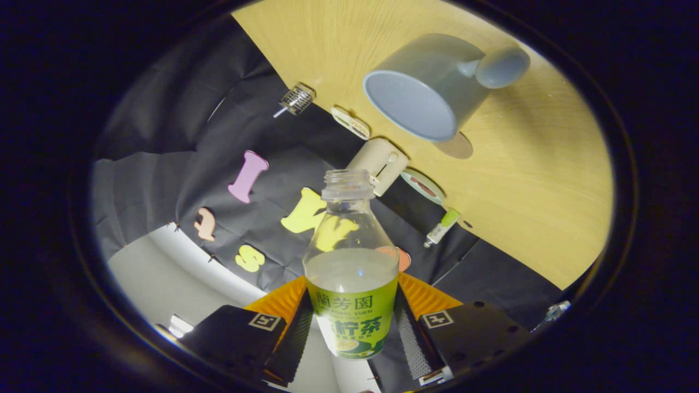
Measure the straight-line distance from pixel [306, 200] to the uncapped bottle located at [351, 273].
76.6 centimeters

What's the depth of the uncapped bottle located at [351, 273] in this frame?
8.0 centimeters

Estimate the distance between the camera and pixel [361, 286].
7.8 centimeters

